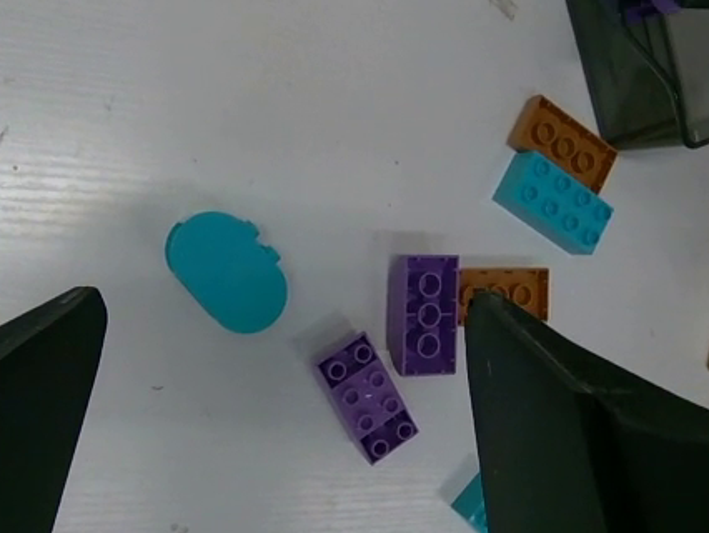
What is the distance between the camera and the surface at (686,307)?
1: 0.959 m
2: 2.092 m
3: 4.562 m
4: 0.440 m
4
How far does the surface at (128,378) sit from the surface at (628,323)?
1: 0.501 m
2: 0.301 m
2
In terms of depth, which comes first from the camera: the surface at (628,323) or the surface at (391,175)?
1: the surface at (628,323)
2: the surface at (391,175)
2
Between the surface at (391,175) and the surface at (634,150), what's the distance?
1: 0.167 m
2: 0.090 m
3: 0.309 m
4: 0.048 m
1
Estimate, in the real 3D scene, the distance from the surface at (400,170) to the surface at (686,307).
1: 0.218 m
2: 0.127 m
1
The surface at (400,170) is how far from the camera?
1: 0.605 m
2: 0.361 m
2
